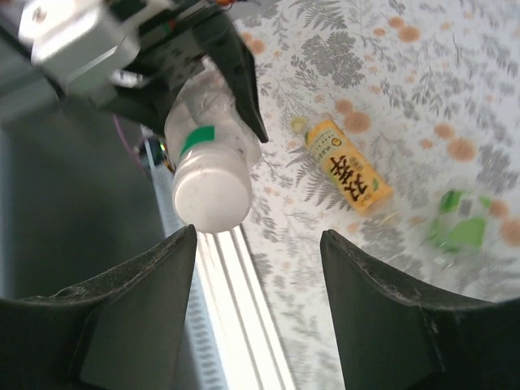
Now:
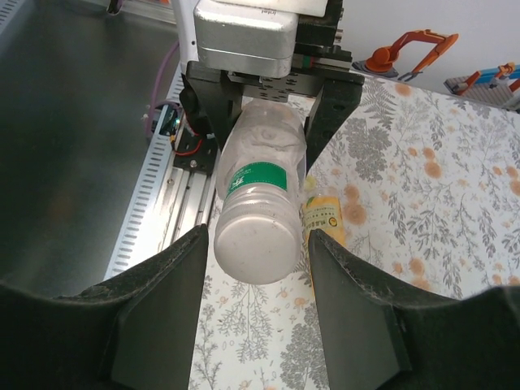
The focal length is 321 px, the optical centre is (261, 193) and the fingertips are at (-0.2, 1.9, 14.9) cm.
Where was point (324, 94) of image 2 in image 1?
[201, 41]
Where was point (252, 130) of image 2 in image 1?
[176, 111]
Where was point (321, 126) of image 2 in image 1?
[228, 67]
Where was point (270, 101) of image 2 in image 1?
[190, 78]
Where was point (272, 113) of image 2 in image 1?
[193, 86]
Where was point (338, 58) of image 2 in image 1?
[190, 4]
